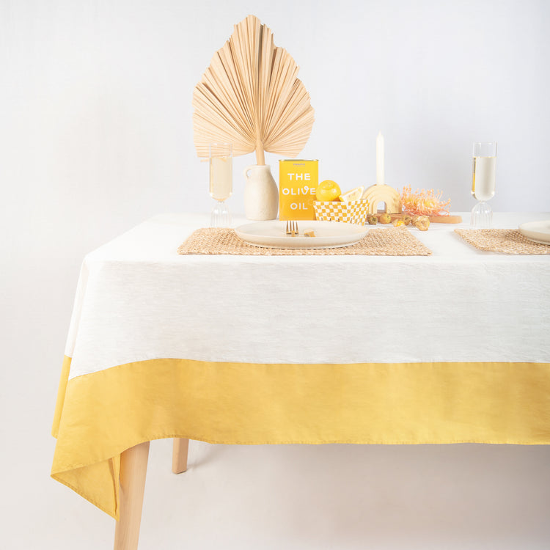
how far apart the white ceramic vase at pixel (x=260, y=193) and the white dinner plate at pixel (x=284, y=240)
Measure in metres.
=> My estimate is 0.48 m.
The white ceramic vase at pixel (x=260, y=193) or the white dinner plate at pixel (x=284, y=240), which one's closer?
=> The white dinner plate, by the look of it.
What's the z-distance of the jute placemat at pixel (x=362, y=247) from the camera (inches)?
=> 76 in or so.
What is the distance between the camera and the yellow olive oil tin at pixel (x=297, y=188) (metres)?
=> 2.28 m.
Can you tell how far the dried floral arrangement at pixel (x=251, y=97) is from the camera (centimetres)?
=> Estimated at 237 cm.
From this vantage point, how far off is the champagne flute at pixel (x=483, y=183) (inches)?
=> About 84 in.
